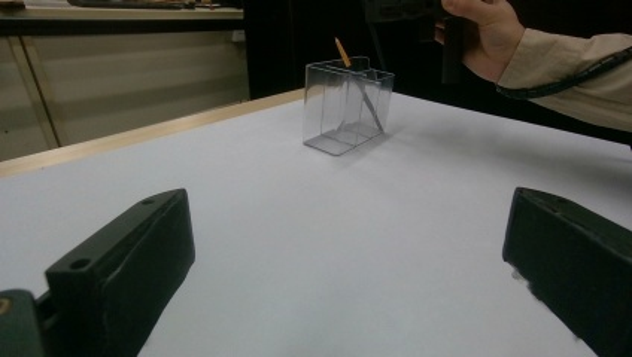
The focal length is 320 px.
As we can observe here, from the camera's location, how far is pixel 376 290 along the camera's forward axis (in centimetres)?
21.5

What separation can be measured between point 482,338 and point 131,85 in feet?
5.326

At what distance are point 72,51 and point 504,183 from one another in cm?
149.0

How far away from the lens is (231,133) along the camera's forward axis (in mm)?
435

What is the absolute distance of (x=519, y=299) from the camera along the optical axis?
0.711ft

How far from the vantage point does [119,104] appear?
141.5 centimetres

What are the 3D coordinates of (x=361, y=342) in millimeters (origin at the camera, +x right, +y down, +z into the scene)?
(26, 93, 181)

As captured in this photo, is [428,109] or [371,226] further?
[428,109]

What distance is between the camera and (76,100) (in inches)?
50.00

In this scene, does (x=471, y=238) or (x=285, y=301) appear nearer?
(x=285, y=301)

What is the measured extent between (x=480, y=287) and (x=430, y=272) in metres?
0.035

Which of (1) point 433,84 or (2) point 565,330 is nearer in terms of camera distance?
(2) point 565,330

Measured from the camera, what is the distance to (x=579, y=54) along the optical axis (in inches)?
13.54

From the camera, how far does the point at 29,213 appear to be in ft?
0.844

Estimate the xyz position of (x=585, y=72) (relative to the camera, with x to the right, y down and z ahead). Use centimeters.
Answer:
(28.6, -11.3, 33.9)

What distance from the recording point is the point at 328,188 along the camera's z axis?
330 mm

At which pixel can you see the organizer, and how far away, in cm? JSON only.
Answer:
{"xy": [346, 106], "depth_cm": 36.3}

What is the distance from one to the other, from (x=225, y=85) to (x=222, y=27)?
542 mm
